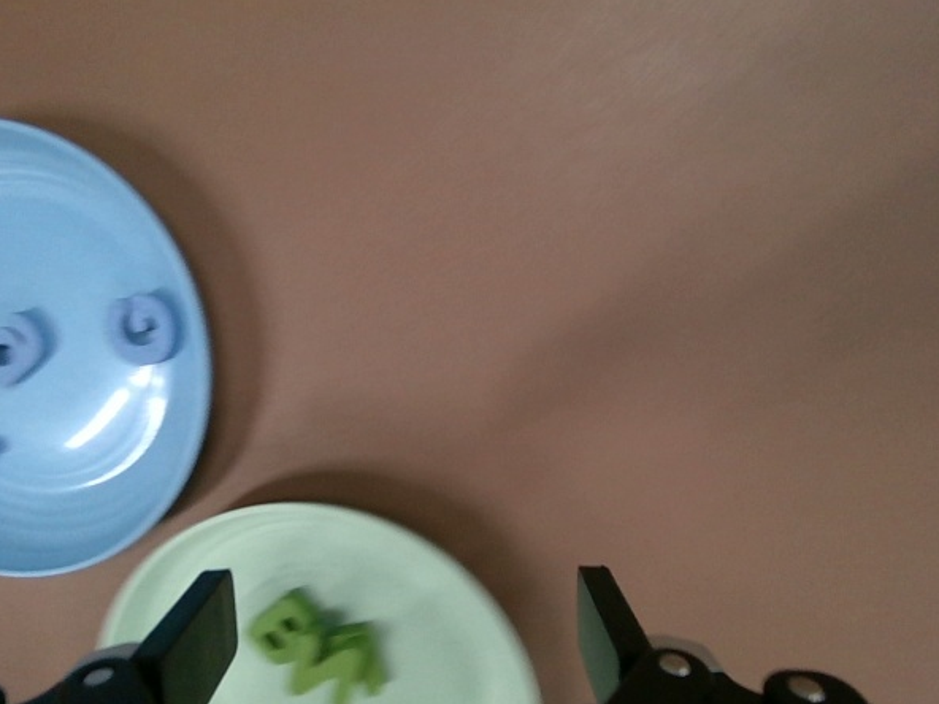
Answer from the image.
What's the straight-line gap from fingertip to the pale green plate @ x=460, y=673, in cm? Leave out the unit. Answer: 14.2
What movement along the gripper's own three axes takes its tips to the blue plate @ x=75, y=360, in cm? Leave out the unit. Use signs: + is left and up and forward. Answer: 15.7, 4.4, 12.0
